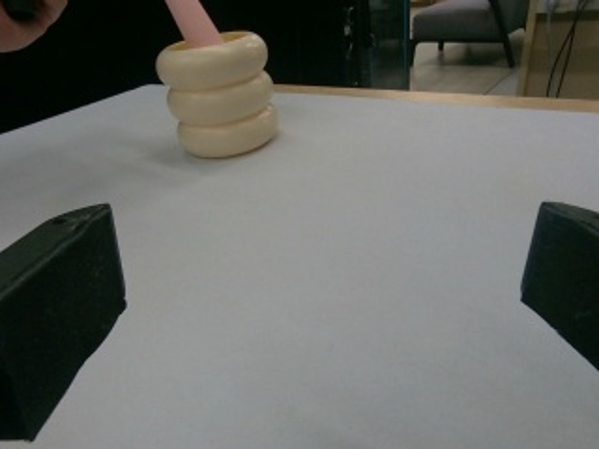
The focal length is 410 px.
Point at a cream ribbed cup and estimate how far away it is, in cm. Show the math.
Position in the image: (218, 81)
Edge pixels: (208, 45), (230, 154)
Span in the image = sqrt((230 - 208)**2 + (154 - 45)**2) = 111 px
Actual span ~ 9.4 cm
Depth = focal length * actual span / span in the image = 410 * 9.4 / 111 = 34.7 cm
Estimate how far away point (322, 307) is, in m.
0.204
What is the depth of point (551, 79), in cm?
133.3
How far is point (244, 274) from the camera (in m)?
0.236
